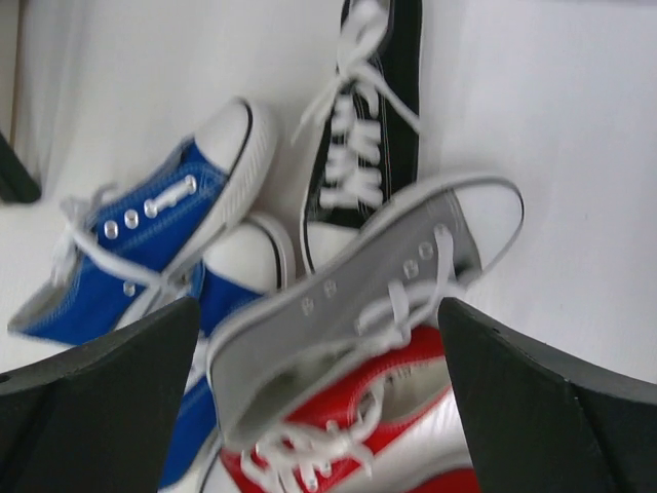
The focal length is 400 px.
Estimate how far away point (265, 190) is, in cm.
35.2
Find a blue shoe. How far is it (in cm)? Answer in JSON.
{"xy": [126, 251], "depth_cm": 28.5}
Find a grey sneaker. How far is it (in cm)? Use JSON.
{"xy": [448, 226], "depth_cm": 25.6}
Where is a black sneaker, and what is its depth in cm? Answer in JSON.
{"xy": [365, 161], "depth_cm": 27.4}
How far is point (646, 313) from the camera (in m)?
0.303
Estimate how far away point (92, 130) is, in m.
0.380
